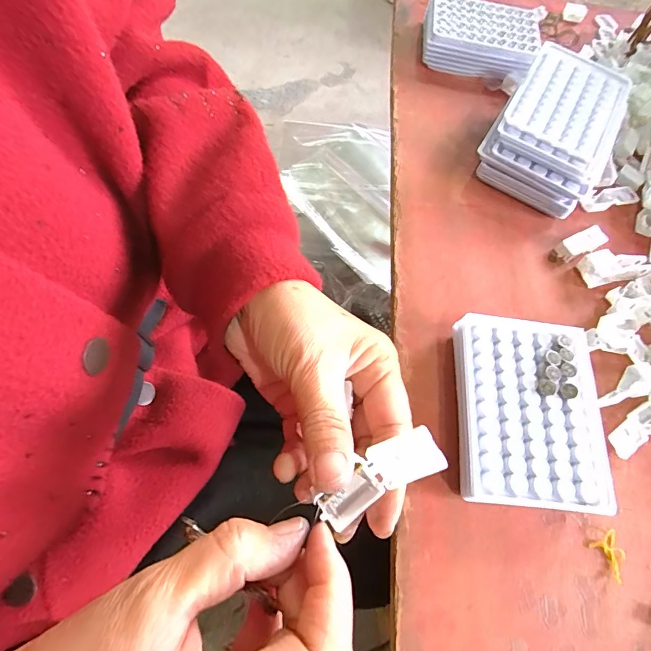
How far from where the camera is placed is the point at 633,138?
0.410 metres

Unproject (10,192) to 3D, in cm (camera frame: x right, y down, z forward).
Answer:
(-11.9, -5.0, 15.3)

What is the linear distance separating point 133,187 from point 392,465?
19.9 centimetres

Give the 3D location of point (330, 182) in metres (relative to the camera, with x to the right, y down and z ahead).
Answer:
(0.010, -0.295, 0.839)

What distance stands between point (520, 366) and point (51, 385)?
0.941 feet

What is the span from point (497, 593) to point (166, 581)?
216 millimetres

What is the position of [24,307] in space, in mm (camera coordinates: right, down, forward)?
(-121, -7, 164)

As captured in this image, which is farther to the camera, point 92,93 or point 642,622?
point 642,622

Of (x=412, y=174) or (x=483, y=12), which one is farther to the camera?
(x=483, y=12)

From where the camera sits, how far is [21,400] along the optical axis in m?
0.176

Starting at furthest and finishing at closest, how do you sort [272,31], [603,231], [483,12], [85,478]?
[272,31] > [483,12] > [603,231] > [85,478]

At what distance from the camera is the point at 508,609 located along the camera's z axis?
0.252 m

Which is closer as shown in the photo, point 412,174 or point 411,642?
point 411,642

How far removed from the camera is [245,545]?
0.143 meters

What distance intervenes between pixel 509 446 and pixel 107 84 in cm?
30.4

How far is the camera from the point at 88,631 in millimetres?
131

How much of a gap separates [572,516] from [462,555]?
87mm

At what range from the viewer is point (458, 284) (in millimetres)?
347

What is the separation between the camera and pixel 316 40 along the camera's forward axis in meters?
1.257

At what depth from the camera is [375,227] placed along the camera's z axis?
2.623 feet

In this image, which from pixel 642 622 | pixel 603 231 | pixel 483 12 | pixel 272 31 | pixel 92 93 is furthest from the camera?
pixel 272 31

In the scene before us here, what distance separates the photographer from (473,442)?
0.271m

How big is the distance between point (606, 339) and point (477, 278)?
0.111m
